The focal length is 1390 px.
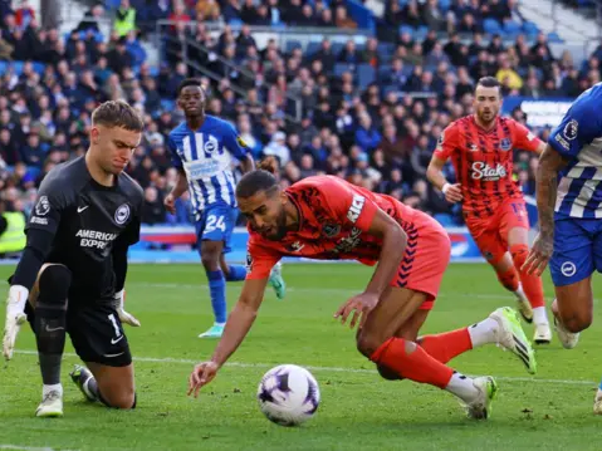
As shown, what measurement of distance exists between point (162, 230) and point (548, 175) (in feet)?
66.2

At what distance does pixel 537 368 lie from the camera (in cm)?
1057

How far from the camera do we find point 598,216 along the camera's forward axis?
8.37m

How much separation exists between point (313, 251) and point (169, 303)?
1020 centimetres

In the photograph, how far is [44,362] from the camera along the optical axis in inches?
312

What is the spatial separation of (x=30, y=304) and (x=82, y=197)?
770 millimetres

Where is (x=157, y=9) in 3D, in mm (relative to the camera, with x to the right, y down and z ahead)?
(-3377, -5097, 32801)

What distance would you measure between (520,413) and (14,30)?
2320cm

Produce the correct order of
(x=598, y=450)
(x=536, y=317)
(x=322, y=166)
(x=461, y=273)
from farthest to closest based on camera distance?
(x=322, y=166) → (x=461, y=273) → (x=536, y=317) → (x=598, y=450)

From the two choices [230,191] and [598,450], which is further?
[230,191]

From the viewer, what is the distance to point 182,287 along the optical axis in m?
20.8

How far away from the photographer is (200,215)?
46.9ft

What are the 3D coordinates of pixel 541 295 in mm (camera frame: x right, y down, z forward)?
(2253, 661, 12955)

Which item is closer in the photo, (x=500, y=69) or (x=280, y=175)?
(x=280, y=175)

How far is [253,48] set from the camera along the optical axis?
107 feet

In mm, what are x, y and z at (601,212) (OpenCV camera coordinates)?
(1826, -76, 8380)

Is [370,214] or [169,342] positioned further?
[169,342]

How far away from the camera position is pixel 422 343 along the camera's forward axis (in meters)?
8.40

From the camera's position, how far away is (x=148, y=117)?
2887 centimetres

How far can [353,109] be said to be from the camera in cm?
3163

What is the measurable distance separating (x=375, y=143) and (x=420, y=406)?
22949 mm

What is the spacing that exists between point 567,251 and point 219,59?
24196 millimetres

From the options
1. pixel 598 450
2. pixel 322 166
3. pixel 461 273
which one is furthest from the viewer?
pixel 322 166
